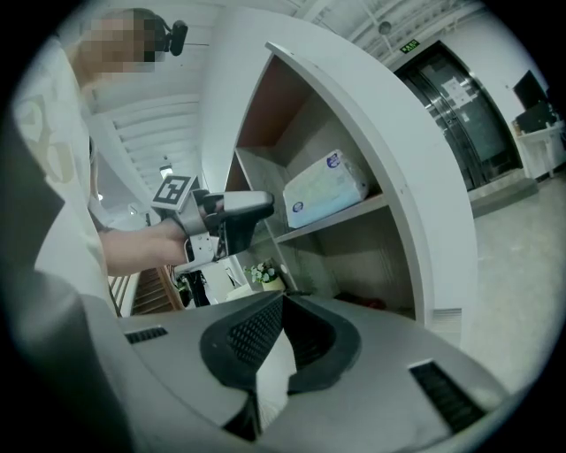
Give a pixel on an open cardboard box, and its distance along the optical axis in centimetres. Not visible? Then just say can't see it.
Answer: can't see it
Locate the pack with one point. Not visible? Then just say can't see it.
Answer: (325,188)
